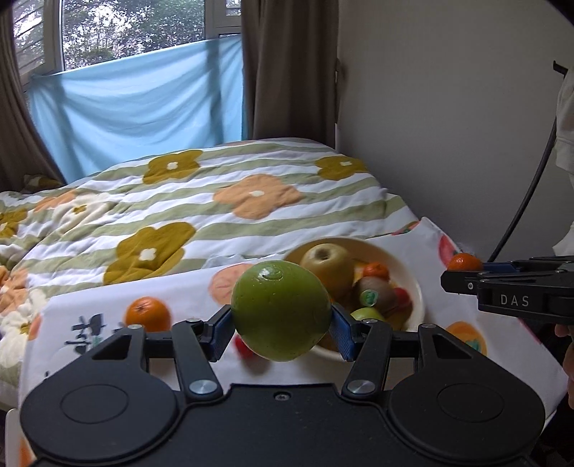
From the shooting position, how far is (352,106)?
4.009 feet

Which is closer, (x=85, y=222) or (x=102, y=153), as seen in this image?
(x=85, y=222)

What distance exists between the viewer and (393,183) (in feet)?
3.675

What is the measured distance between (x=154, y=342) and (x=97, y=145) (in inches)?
64.81

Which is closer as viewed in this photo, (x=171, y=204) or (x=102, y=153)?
(x=171, y=204)

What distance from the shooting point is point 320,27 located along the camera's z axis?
1.052 meters

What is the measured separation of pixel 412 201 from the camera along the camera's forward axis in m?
1.033

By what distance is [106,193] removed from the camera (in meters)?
0.933

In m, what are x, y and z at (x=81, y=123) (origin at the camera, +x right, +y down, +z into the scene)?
(-1.149, -0.721, 1.087)

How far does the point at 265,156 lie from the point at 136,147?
826 mm

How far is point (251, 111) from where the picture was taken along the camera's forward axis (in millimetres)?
1362

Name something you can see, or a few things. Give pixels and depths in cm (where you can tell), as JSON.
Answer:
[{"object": "kiwi", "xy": [373, 292], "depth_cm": 29.9}, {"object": "floral striped quilt", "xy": [222, 194], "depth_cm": 89.6}, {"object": "black cable", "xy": [527, 201]}, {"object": "cream bowl", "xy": [416, 284], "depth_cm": 32.6}, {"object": "wall", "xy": [448, 126], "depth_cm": 73.3}, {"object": "green apple", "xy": [280, 310], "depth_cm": 12.3}]

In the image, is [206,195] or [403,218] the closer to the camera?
[403,218]

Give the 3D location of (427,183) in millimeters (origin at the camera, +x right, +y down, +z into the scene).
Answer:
(573, -261, 925)

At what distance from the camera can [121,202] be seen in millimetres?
892

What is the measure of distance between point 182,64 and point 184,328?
155.5 cm

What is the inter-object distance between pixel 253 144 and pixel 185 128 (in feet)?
1.651

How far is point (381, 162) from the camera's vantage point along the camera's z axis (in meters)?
1.157
